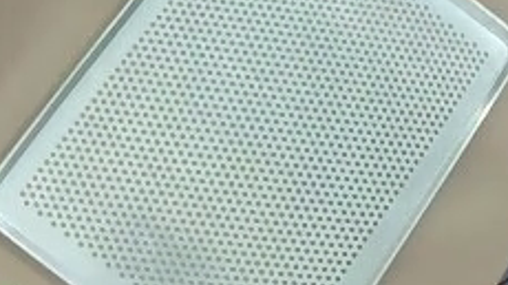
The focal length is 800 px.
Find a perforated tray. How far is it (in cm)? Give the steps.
Pixel: (226, 177)
Edge pixels: (113, 22), (402, 240)
Size in pixels = √((402 − 113)² + (240 − 22)²) = 362 px
Physical size ≈ 30.8 cm
Distance from the camera = focal length × physical size ÷ size in pixels = 800 × 30.8 ÷ 362 = 68.1 cm
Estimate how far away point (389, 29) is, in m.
0.701
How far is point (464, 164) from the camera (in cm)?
68.9
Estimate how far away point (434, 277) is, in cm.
67.0
